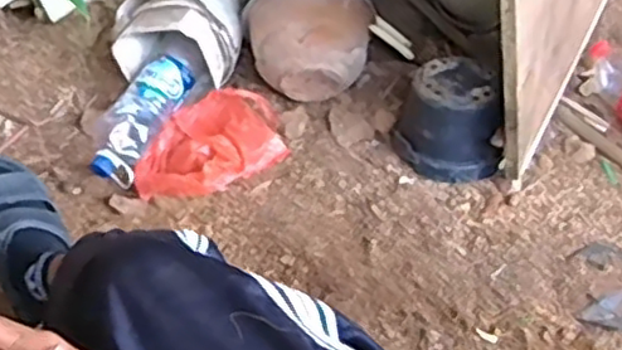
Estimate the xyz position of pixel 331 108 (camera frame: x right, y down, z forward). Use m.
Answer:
(0.035, -0.110, 1.285)

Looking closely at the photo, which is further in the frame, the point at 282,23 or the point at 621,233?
the point at 282,23

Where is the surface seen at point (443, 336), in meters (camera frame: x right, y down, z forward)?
(0.169, 0.205, 0.976)

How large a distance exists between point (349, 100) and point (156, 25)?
33.1 centimetres

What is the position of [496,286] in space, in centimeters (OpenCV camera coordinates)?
(24.8, 14.9, 102.2)

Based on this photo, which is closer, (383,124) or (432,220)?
(432,220)

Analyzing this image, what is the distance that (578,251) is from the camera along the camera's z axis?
3.437 ft

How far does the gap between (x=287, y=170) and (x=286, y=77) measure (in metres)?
0.16

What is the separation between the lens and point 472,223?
1.10 metres

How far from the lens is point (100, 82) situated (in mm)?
1359

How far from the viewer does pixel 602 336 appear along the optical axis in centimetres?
94.9

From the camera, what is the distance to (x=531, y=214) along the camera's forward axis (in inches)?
43.65

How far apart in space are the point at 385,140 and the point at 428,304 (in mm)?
317

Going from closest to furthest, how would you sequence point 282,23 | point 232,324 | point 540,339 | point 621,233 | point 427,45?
point 232,324, point 540,339, point 621,233, point 282,23, point 427,45

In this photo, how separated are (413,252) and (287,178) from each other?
0.24m

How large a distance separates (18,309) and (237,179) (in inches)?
13.82

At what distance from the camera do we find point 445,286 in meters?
1.03

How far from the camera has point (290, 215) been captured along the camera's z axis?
1148 millimetres

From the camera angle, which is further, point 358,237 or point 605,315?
point 358,237

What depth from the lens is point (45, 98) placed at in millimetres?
1329

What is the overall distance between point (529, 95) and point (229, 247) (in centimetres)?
47.3

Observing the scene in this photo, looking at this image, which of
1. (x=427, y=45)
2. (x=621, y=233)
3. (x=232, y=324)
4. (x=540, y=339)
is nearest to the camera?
(x=232, y=324)

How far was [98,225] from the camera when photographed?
3.834 ft
